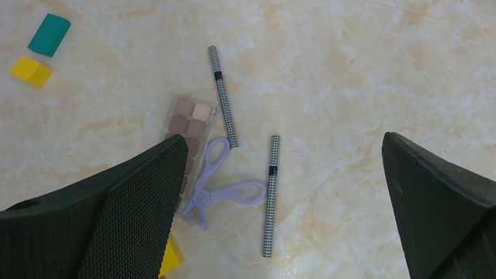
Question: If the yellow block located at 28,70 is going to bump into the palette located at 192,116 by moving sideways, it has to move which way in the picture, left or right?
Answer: right

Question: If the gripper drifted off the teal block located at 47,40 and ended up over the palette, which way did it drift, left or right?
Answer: right

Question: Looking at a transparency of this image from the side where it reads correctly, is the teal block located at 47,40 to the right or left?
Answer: left

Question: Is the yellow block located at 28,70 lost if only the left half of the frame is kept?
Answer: no

